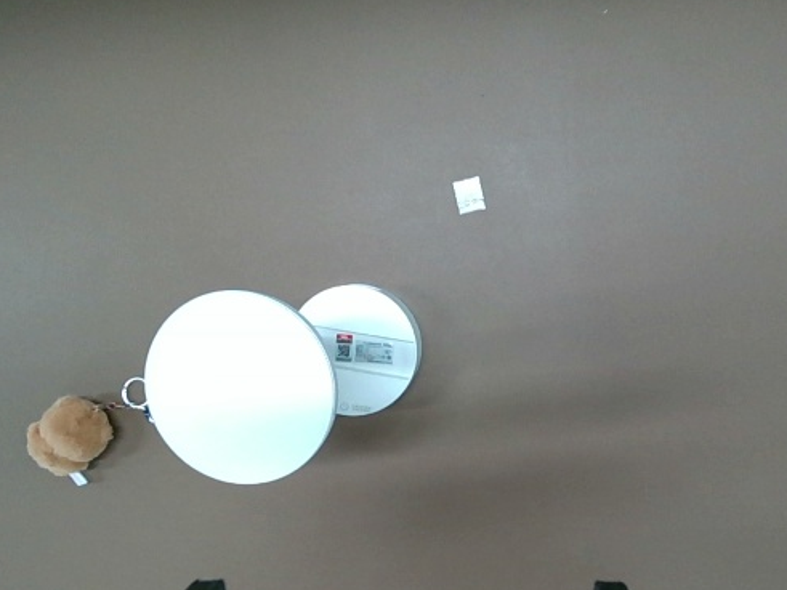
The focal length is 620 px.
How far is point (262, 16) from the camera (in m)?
0.55
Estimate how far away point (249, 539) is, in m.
0.62
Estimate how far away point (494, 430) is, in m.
0.59
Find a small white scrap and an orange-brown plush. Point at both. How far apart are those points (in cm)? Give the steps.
Small white scrap: pixel (468, 189), depth: about 55.9 cm
Orange-brown plush: pixel (72, 433), depth: about 57.4 cm
Difference in the image plane: about 43.0 cm
Depth difference = 57.4 - 55.9 = 1.5 cm
Total distance = sqrt(difference in the image plane^2 + depth difference^2) = sqrt(43.0^2 + 1.5^2) = 43.0 cm
